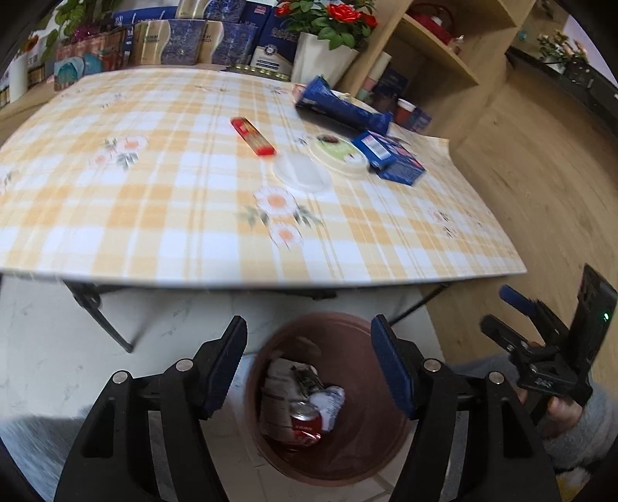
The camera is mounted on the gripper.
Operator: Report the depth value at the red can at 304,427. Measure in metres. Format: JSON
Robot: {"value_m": 0.357}
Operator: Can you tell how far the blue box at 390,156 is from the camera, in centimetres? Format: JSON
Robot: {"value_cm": 29.5}
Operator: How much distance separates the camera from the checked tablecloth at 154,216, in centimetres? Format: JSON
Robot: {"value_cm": 14.7}
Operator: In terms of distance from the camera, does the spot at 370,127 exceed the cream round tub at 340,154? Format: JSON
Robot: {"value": true}
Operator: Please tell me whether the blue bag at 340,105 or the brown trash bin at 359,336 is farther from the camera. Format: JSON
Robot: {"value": "brown trash bin"}
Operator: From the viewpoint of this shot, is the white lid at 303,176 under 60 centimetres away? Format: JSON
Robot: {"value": true}
